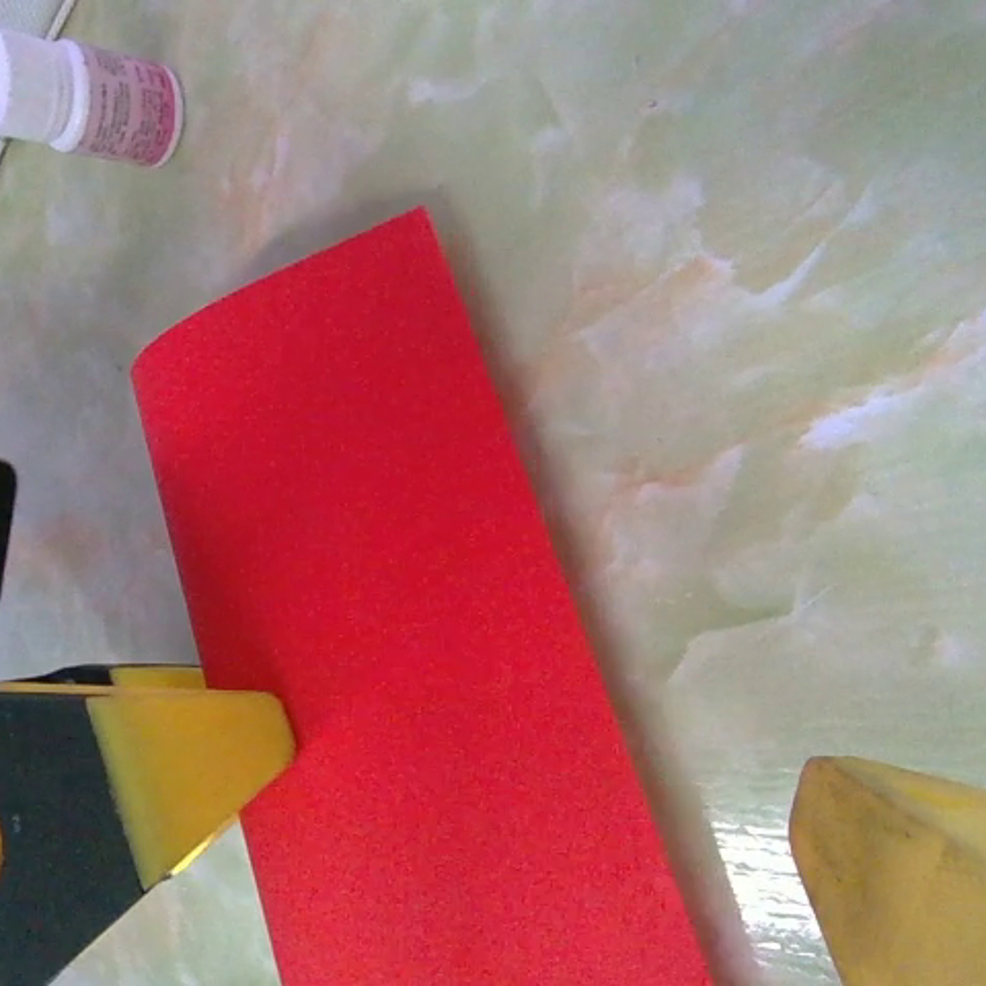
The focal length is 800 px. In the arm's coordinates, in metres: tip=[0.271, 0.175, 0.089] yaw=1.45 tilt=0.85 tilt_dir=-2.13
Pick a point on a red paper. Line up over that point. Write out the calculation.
Red paper: at (457, 832)
Where the gripper would land: (691, 656)
Error right in the image ≈ -0.036 m
Error up in the image ≈ -0.038 m
Image right, in the arm's axes = (cos(yaw), sin(yaw)) = (cos(1.45), sin(1.45)) = (0.121, 0.993)
Image up, in the arm's axes = (-sin(yaw), cos(yaw)) = (-0.993, 0.121)
Move = error right × image right + error up × image up = -0.036 × (0.121, 0.993) + (-0.038) × (-0.993, 0.121) = (0.033, -0.040) m
Goal = tip + move = (0.271, 0.175) + (0.033, -0.040) = (0.304, 0.135) m
Length of the move = √(0.033² + (-0.040)²) = 0.052 m
Already lined up (within 0.02 m)? 0.052 ≥ 0.02, so no
